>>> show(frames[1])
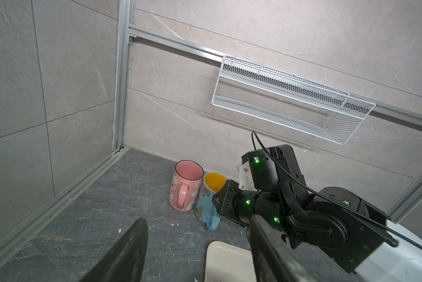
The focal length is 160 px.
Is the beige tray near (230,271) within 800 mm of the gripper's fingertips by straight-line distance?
yes
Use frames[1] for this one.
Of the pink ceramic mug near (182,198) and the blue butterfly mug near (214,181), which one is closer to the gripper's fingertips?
the pink ceramic mug
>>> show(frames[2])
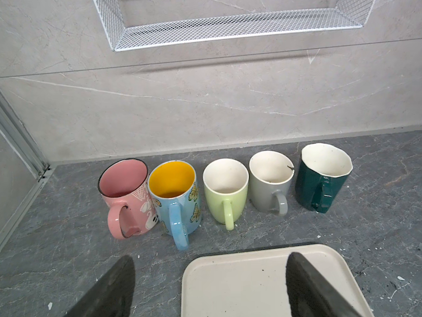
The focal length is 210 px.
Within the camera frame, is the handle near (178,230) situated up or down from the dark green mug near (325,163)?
down
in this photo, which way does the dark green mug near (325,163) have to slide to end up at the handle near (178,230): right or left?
left
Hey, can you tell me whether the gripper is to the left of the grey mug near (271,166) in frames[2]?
yes
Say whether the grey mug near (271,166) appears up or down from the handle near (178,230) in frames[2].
up
